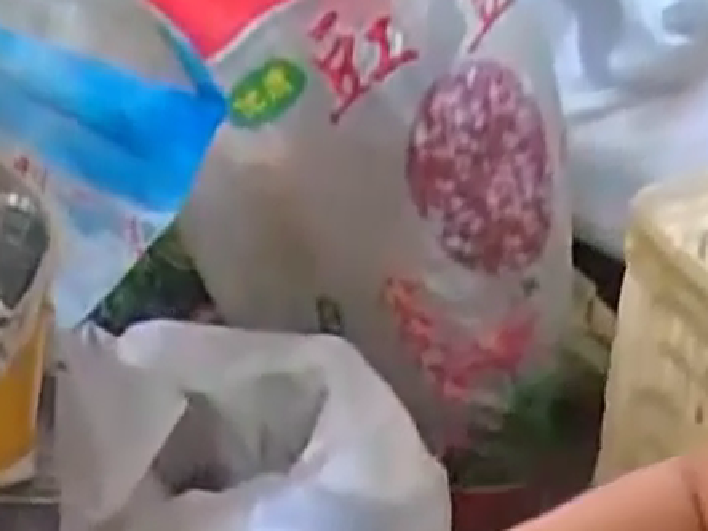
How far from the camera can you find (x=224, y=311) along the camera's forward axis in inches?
42.17

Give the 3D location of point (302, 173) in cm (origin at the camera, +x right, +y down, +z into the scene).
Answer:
(-4.3, -7.6, 103.6)

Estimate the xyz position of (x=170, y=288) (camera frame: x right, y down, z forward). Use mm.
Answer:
(-154, 20, 1039)

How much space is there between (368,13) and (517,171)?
18.1 centimetres

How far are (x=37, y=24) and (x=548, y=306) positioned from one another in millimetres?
484

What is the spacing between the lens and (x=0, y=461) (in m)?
0.427

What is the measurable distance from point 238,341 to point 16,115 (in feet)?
1.018

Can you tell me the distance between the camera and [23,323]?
41.3 cm

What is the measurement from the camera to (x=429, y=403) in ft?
3.449

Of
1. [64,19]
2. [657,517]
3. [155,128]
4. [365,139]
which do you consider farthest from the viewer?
[365,139]

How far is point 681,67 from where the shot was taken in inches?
58.53

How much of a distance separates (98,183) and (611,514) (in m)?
0.509

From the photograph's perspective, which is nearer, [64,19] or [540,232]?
[64,19]

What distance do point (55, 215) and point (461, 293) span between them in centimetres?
36.0

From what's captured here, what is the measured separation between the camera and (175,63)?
2.916ft

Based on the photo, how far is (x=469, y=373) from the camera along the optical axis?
102.8cm

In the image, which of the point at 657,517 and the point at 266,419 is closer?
the point at 657,517

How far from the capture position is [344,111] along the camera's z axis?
1006mm

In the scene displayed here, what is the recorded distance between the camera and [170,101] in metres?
0.763

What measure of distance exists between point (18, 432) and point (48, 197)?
0.406 metres

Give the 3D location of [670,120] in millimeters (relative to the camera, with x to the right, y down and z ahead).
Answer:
(321, -146, 1267)

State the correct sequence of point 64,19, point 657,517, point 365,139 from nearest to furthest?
point 657,517 → point 64,19 → point 365,139
